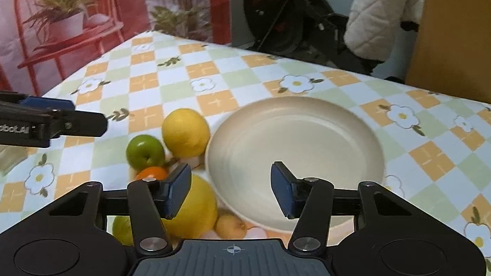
- I need the green apple at the beige plate at <319, 139>. Do I move it left or right in the picture?
- right
- Horizontal position check: is the large yellow fruit at <185, 129> right or left of the beige plate at <319, 139> in the image?
- left
- Given a 3in finger opening, is the large yellow fruit at <185, 129> too wide? Return a boolean.
- false
